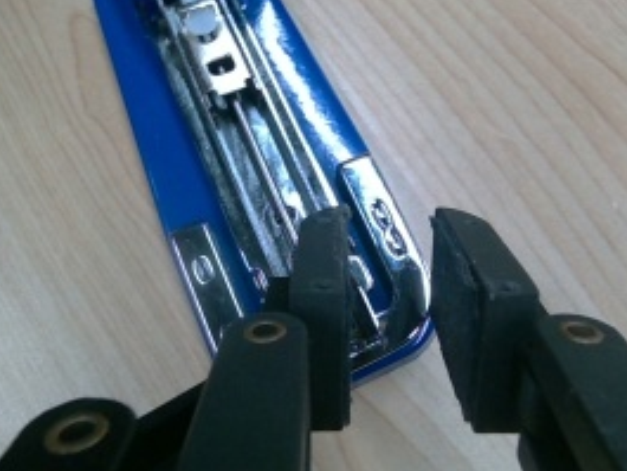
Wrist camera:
What's the distance from my viewpoint to the spot at column 538, row 271?
[a] 1.9 cm [b] 7.0 cm [c] 13.6 cm [d] 3.6 cm
=> c
Which one is more in the foreground, the chrome plate near column 384, row 233 or the spot at column 495, row 145?
[a] the spot at column 495, row 145 [b] the chrome plate near column 384, row 233
=> b
Need depth of the spot at column 490, row 164 from the camera.
[a] 29.3 cm [b] 3.5 cm [c] 14.4 cm [d] 7.1 cm
=> c
Is the spot at column 48, row 8 less than 30 cm from the camera?
[a] No [b] Yes
=> b
Range to the spot at column 8, row 268?
[a] 28.9 cm [b] 13.7 cm [c] 6.5 cm [d] 3.1 cm
=> b
What depth would a depth sensor at the camera report for the spot at column 110, row 178?
[a] 8.5 cm [b] 14.3 cm
=> b
Next, the distance between the spot at column 495, row 145 and the chrome plate near column 384, row 233.
[a] 4.9 cm [b] 3.0 cm
=> a
the depth at the spot at column 86, row 216?
[a] 4.5 cm [b] 14.0 cm [c] 6.5 cm [d] 9.6 cm
=> b
